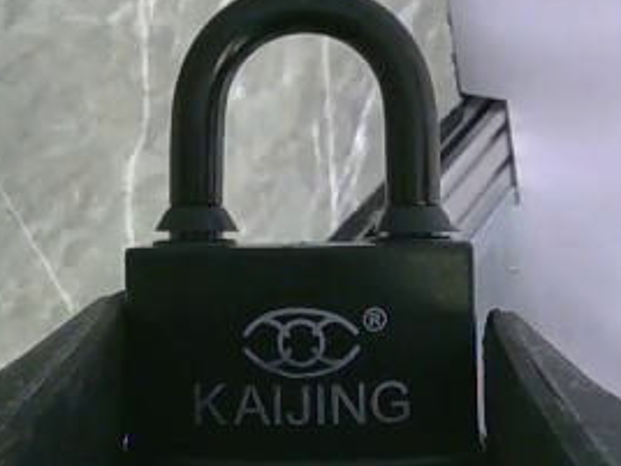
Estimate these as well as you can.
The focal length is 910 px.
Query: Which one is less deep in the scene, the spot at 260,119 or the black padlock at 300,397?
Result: black padlock at 300,397
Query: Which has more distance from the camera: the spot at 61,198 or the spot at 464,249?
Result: spot at 61,198
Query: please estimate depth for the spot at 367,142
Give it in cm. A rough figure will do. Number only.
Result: 52
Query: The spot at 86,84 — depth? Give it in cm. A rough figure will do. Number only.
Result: 35
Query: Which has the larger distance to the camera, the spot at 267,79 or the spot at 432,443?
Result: spot at 267,79
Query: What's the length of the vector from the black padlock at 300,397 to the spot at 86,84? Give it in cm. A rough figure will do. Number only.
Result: 25
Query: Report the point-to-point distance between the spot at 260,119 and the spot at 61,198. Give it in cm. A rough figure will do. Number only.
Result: 12
